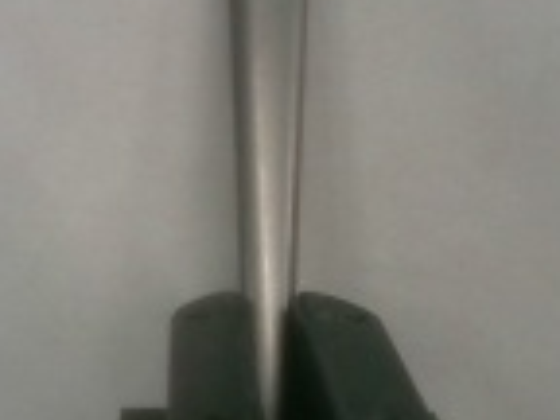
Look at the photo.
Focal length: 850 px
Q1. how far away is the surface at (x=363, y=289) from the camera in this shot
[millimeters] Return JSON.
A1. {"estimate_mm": 124}

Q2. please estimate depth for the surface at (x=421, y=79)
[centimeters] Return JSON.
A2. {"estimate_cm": 13.0}

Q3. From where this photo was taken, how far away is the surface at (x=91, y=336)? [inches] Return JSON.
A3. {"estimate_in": 4.7}

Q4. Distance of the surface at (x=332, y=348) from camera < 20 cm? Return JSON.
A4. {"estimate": true}

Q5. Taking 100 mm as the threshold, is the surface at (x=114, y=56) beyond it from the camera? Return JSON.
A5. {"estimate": true}

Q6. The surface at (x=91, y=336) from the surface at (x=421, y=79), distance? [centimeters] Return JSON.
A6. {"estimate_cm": 6.2}

